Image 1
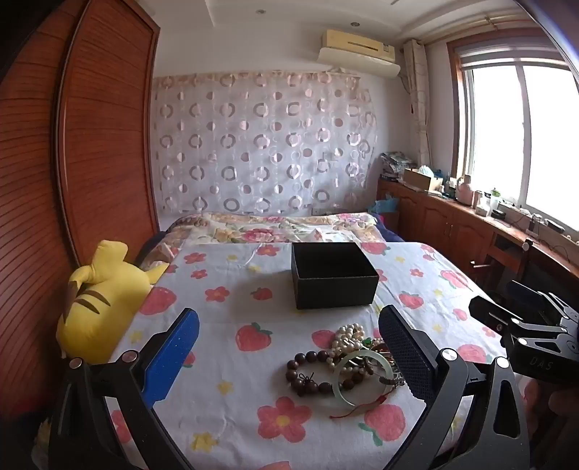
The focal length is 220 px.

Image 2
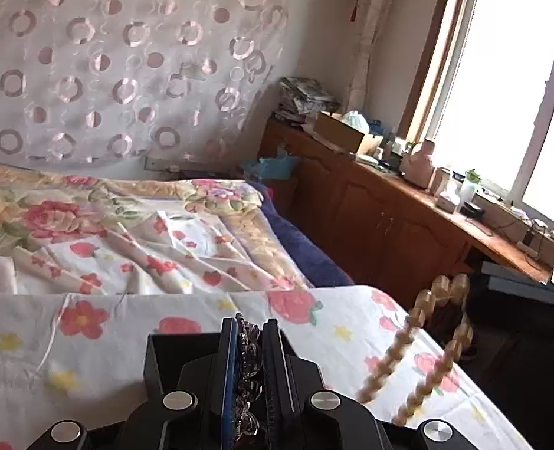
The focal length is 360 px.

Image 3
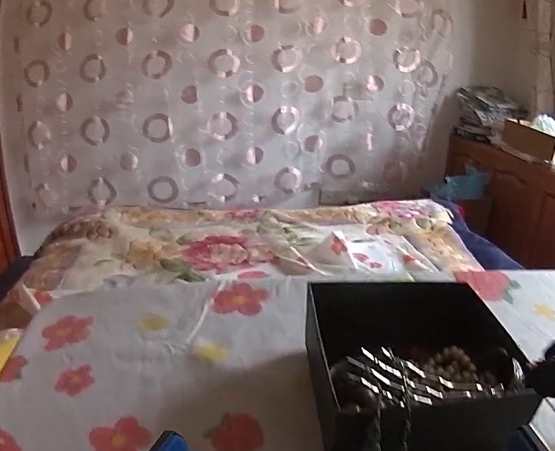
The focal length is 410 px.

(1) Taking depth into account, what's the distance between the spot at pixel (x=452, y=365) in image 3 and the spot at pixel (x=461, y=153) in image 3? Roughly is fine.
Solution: Around 2.1 m.
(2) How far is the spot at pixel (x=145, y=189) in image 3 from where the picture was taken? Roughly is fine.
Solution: Around 2.0 m.
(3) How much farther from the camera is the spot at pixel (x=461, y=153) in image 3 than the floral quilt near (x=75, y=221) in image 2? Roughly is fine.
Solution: 1.1 m.
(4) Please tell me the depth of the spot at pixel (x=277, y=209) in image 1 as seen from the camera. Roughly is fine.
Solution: Around 2.3 m.
